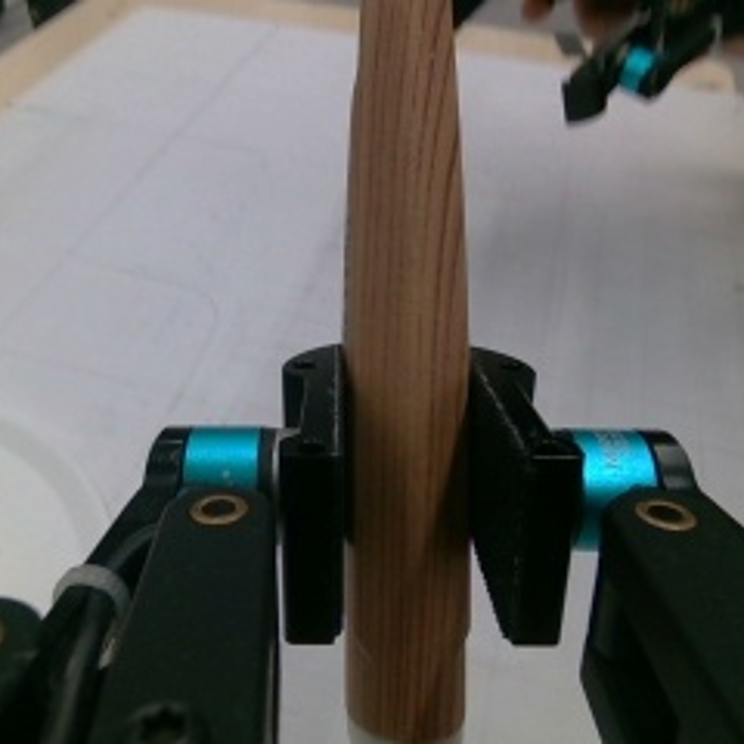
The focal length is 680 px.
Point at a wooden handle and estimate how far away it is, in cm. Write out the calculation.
Location: (404, 323)
Opposite edges: (348, 370), (466, 370)
Span in the image = 466 - 348 = 118 px
True span ≈ 1.6 cm
Depth = focal length · true span / span in the image = 680 · 1.6 / 118 = 9.2 cm
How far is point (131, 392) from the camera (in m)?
0.298
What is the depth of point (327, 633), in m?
0.084
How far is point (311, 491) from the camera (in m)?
0.079
